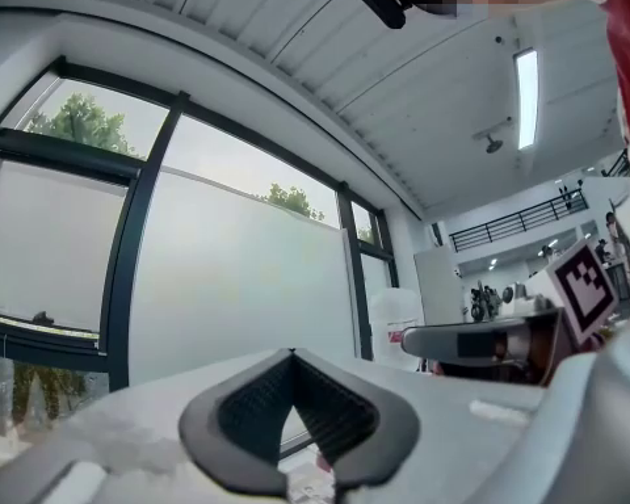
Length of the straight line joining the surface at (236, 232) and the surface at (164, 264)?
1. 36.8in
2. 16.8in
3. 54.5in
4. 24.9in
2.
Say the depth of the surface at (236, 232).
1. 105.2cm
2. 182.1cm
1.
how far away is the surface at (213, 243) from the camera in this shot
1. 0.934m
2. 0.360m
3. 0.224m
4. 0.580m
1.
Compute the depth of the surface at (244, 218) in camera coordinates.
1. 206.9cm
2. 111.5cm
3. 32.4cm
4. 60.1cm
2.
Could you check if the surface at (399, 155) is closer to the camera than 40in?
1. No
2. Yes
1.
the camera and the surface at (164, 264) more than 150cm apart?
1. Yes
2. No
2.
